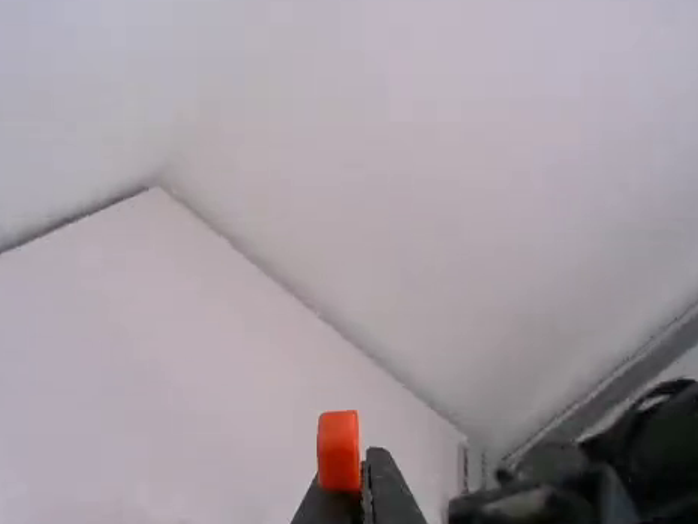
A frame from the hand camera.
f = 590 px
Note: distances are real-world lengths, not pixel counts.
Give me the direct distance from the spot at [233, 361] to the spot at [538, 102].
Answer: ~56.9 centimetres
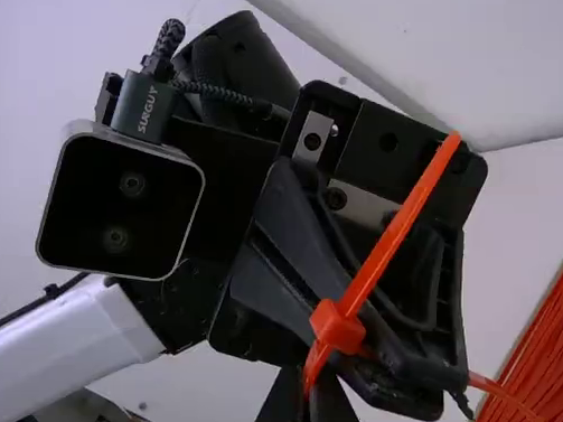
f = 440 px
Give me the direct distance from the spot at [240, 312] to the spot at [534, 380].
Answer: ~40.5 centimetres
